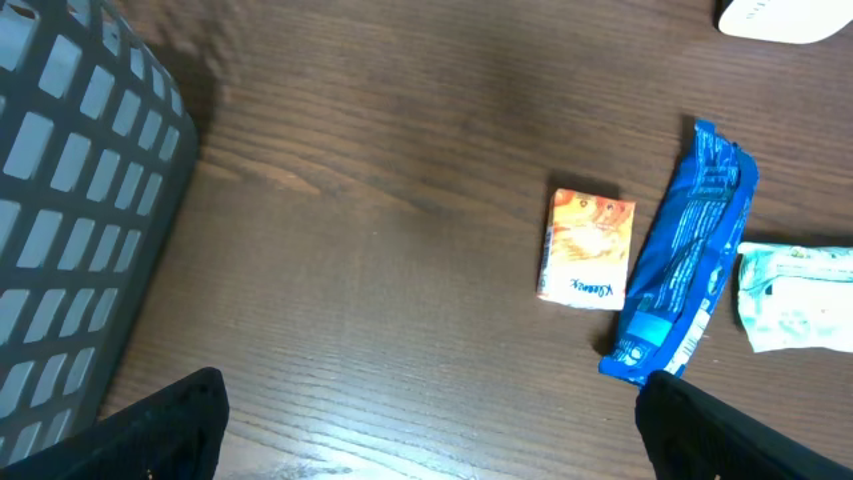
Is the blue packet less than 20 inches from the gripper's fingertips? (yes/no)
yes
